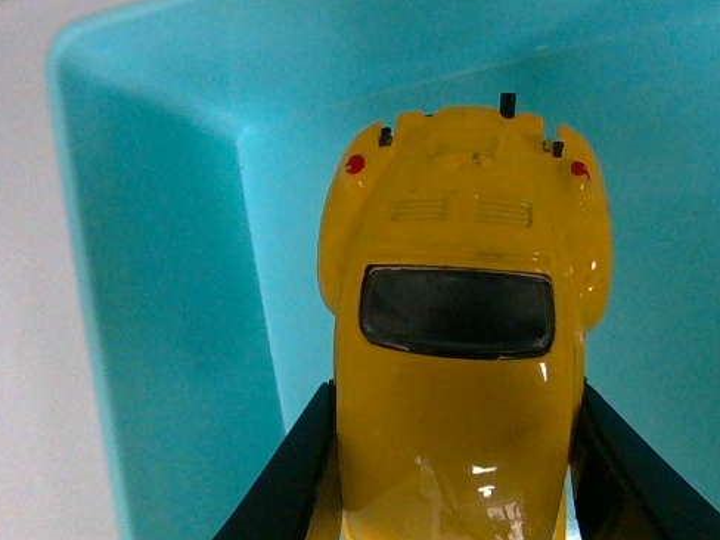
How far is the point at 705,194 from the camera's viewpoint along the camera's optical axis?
0.228 metres

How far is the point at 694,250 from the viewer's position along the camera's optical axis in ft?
0.750

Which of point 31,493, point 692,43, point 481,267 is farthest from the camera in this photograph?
point 31,493

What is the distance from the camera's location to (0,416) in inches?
11.79

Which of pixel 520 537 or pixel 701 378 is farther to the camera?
pixel 701 378

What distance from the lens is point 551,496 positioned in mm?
79

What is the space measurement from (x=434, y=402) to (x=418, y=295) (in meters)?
0.014

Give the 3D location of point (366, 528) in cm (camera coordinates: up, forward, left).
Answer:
(-3.7, 8.4, -0.1)

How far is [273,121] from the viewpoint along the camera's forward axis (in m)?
0.267

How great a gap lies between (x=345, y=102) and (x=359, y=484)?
0.666 feet

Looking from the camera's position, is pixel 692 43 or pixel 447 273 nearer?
pixel 447 273

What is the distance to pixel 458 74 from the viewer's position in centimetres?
24.4

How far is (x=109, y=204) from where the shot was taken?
187 millimetres

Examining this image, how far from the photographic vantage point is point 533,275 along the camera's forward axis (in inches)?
2.96

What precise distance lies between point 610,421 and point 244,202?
21.1 cm

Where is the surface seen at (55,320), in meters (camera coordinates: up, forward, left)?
(-0.025, 0.293, 0.148)

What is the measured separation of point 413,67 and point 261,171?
0.083m

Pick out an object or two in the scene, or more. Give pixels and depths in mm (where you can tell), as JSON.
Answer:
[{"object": "turquoise bin", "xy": [171, 348]}, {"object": "yellow beetle toy", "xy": [458, 348], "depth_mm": 77}]
